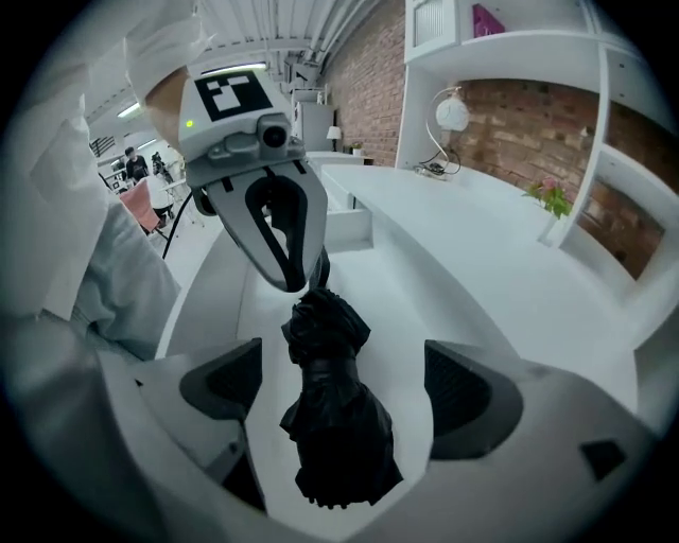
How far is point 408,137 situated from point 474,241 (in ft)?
2.456

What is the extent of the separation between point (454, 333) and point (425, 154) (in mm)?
895

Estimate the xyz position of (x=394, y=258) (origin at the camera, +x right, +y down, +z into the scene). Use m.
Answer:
(0.107, -0.024, 0.313)

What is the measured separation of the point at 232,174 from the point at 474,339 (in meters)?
0.284

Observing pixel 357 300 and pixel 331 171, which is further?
pixel 331 171

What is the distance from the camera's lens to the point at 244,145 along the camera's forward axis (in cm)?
10.7

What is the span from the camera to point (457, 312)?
6.28 inches

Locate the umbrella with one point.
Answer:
[330, 415]

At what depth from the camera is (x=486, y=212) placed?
0.290 meters

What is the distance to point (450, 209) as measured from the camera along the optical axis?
269 millimetres

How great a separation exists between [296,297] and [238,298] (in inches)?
4.30

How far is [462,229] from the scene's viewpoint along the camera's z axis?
0.665ft

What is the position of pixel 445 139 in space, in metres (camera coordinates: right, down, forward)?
(0.556, -0.698, 0.626)

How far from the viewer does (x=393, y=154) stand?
3.716 ft

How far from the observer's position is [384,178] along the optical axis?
1.500 feet

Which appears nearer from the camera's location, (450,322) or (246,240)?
(246,240)

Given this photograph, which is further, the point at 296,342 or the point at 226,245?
the point at 226,245

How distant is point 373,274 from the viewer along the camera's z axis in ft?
1.101
